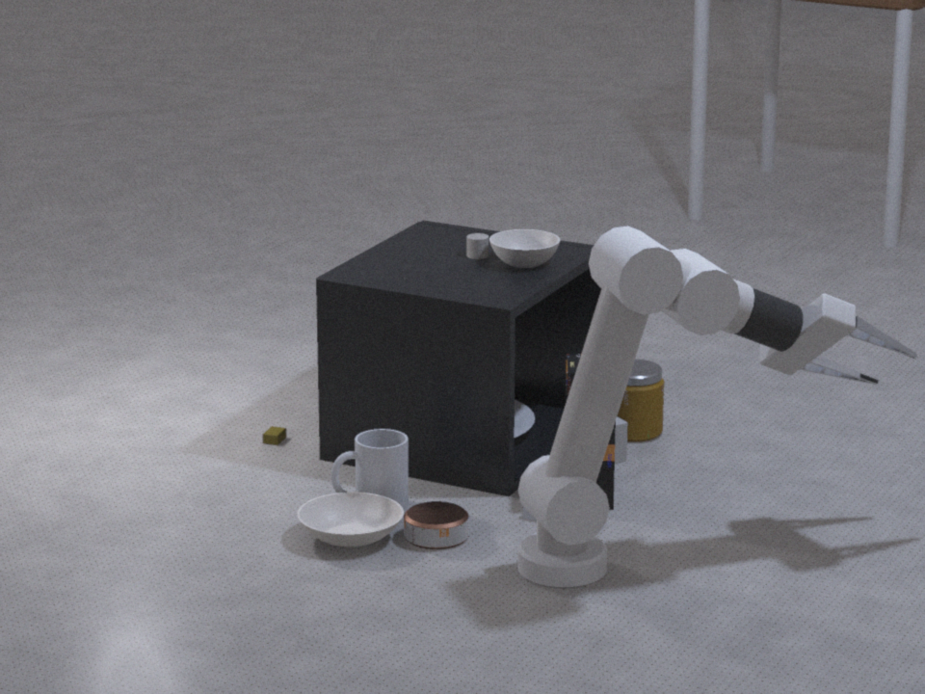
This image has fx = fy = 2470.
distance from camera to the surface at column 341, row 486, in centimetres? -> ~340 cm.
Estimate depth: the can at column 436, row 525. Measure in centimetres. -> ~319 cm.
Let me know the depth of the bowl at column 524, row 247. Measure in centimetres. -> ~350 cm.
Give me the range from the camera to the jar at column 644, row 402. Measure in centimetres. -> ~353 cm.
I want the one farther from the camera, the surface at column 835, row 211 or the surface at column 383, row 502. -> The surface at column 835, row 211.
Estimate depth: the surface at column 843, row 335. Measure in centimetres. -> ~312 cm.
